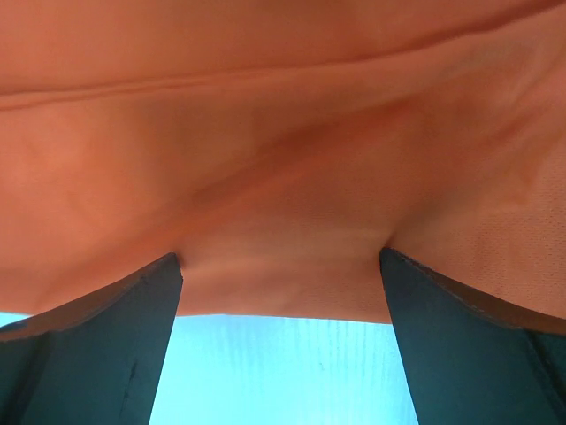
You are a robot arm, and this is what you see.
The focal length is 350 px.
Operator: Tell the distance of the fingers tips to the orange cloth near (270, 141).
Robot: That's about 1.9 inches.
